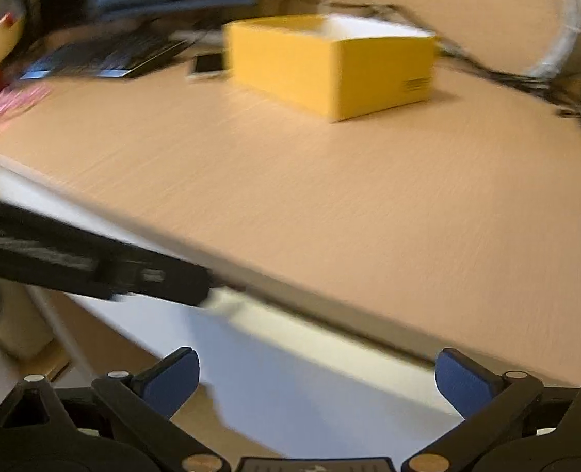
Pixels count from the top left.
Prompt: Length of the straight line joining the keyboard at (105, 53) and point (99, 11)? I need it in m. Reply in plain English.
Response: About 0.264 m apart.

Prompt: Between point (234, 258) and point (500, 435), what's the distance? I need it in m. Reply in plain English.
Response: Close to 0.154 m.

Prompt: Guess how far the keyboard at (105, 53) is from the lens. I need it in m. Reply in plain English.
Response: I'd estimate 0.564 m.

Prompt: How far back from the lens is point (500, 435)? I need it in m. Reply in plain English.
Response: 0.058 m from the camera.

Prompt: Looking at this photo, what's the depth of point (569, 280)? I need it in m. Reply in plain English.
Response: I'd say 0.173 m.

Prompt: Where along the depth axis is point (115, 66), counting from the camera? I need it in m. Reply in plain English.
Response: Close to 0.511 m.

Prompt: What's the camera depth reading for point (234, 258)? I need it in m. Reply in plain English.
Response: Approximately 0.193 m.

